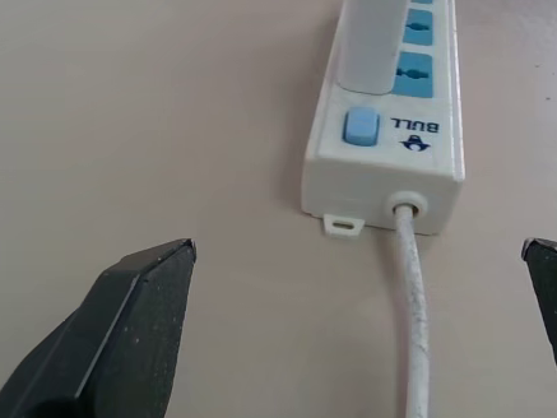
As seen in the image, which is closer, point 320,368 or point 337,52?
point 320,368

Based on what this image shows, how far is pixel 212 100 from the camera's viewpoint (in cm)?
24.9

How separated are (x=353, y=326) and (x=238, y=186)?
78mm

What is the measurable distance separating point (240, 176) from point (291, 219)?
3.1 centimetres

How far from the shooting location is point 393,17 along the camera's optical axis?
0.172 meters

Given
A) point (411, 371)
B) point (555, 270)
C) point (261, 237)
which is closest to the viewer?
point (555, 270)

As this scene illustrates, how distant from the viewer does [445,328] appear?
0.168 metres

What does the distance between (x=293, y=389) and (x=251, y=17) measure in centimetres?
22.6

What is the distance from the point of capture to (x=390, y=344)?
16.3 centimetres

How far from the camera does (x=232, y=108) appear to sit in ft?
0.801

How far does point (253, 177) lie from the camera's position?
0.709 ft

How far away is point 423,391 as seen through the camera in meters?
0.142

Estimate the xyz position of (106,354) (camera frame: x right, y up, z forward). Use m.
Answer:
(-0.021, -0.018, 0.063)

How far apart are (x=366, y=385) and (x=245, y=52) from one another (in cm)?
19.1

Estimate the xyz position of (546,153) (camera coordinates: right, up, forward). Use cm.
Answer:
(12.6, 2.6, 22.8)

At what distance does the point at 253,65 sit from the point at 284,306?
0.145 meters

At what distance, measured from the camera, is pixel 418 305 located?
0.510 ft

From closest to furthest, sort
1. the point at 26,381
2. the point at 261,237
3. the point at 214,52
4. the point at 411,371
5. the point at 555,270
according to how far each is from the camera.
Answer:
the point at 26,381 → the point at 555,270 → the point at 411,371 → the point at 261,237 → the point at 214,52

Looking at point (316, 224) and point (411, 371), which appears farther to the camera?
point (316, 224)

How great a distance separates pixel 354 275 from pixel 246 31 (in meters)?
0.172

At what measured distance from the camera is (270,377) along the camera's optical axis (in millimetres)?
155

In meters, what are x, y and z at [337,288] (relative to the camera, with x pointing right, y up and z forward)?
(0.021, -0.029, 0.180)
